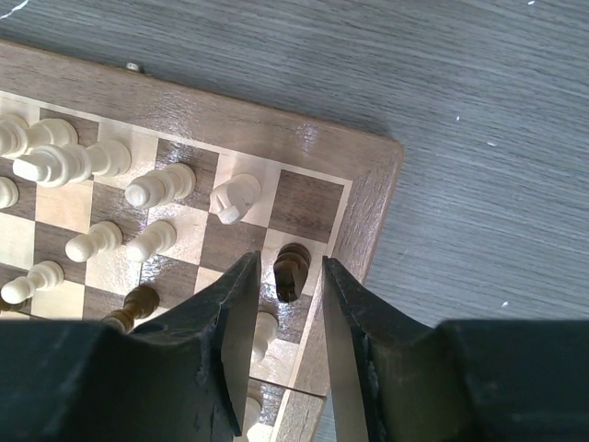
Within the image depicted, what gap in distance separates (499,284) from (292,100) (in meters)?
0.152

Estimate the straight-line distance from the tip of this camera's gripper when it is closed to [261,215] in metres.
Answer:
0.037

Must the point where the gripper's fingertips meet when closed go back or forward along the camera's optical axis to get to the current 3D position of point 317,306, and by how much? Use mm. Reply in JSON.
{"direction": "forward", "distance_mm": 37}

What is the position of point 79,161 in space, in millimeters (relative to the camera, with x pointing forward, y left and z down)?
(141, 85, -23)

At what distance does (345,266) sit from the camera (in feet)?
0.589

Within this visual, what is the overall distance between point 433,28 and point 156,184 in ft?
0.480

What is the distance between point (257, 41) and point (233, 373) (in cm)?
15.8

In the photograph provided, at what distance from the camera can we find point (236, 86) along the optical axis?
0.186m

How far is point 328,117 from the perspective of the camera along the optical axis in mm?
186

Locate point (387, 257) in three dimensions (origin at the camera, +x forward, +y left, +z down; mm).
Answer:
(202, -52, 21)

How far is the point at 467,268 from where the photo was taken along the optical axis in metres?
0.199

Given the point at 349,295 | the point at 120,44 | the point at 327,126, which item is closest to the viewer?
the point at 349,295

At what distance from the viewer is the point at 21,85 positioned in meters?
0.172

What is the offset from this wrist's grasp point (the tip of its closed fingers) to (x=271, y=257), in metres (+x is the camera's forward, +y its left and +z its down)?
(0.033, 0.010, 0.001)

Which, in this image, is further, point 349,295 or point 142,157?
point 142,157

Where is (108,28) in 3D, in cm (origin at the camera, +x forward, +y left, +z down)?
(18.5, 9.7, -10.0)

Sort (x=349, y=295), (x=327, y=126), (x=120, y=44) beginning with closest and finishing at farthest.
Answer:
(x=349, y=295), (x=327, y=126), (x=120, y=44)

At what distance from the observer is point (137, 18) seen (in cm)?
18.2

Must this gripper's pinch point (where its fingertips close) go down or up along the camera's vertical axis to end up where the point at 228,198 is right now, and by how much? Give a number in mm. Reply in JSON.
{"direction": "up", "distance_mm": 26}

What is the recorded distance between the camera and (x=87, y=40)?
0.187m

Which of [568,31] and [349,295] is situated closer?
[349,295]

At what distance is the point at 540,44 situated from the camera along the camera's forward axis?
168mm

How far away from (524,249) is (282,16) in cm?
17.5

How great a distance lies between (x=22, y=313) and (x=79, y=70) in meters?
0.141

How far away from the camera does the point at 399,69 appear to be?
6.95 inches

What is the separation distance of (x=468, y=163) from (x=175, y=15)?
0.167 meters

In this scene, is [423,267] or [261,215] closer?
[261,215]
